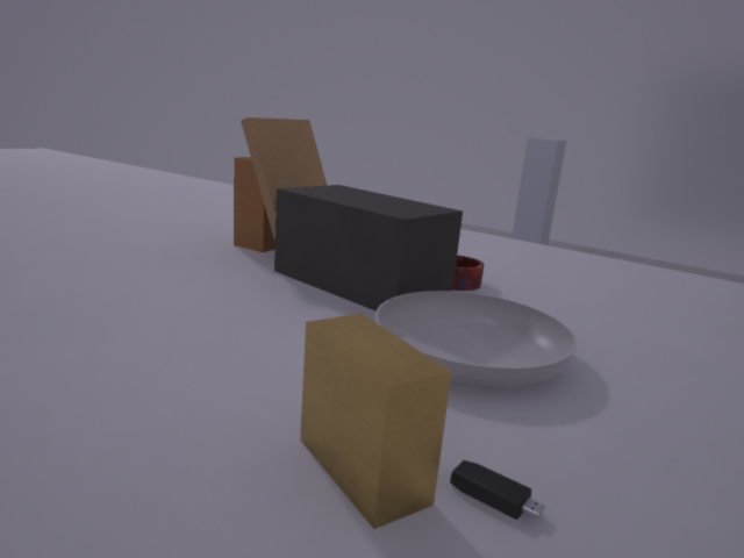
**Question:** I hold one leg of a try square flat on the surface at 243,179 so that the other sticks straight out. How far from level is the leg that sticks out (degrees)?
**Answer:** About 0°

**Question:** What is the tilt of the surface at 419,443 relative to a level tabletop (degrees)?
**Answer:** About 90°

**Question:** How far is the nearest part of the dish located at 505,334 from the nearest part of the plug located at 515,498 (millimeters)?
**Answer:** About 70 mm

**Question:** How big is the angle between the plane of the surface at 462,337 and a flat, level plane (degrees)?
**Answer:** About 0°

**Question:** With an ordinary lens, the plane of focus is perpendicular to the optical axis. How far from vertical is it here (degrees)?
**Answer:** About 17°

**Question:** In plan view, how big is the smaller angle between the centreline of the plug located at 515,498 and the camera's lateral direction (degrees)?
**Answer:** About 36°

